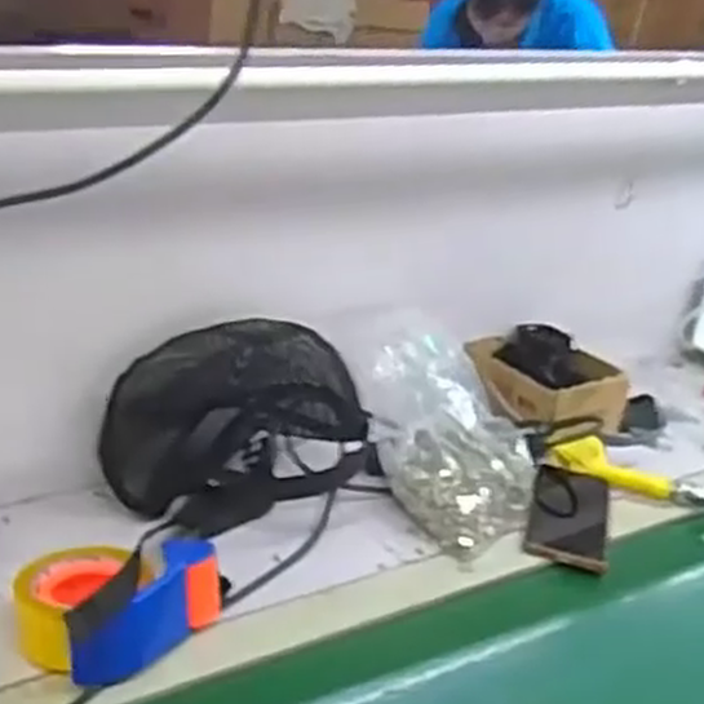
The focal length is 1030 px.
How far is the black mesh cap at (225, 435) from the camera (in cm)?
95.8
